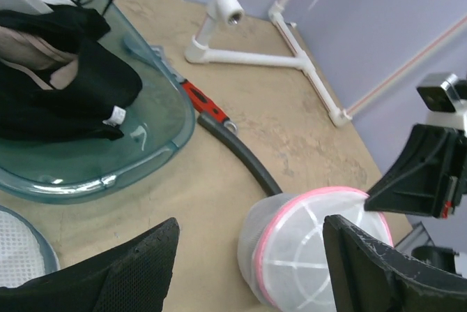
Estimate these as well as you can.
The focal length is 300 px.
1. Lateral shift needed to align the end effector with the lid seen at [290, 256]?
Options: right: 2.7 cm | left: 2.7 cm
right: 2.7 cm
2. From the fingertips, how far forward (along the gripper axis) is the lid seen at [290, 256]?
Options: 64.4 cm | 13.8 cm | 29.8 cm | 6.4 cm
6.4 cm
